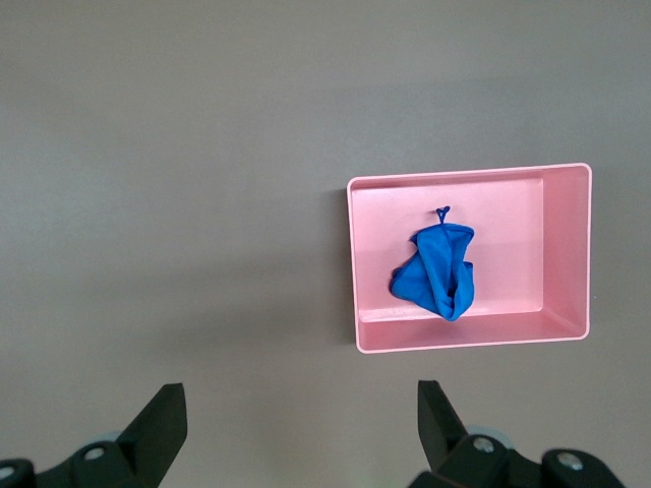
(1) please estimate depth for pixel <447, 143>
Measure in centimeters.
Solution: around 60.0 cm
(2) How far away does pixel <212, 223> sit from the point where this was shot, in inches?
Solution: around 24.4 in
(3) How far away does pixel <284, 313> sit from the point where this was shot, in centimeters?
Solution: around 63.9 cm
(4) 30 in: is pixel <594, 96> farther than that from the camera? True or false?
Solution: false
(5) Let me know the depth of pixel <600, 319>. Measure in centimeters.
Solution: around 63.3 cm
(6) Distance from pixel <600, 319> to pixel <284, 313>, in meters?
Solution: around 0.514 m
